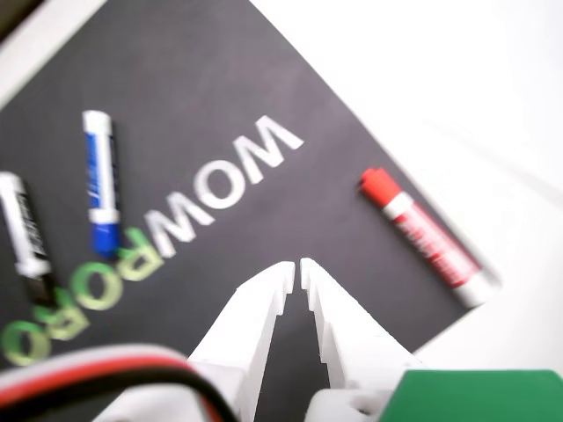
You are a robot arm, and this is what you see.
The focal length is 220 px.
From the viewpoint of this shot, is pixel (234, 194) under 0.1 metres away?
No.

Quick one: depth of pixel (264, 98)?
18.8 centimetres.

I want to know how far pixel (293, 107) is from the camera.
18.5 centimetres.

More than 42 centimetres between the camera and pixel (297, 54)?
No.

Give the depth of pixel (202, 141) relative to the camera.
19.1 centimetres.

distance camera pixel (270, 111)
18.6 centimetres.

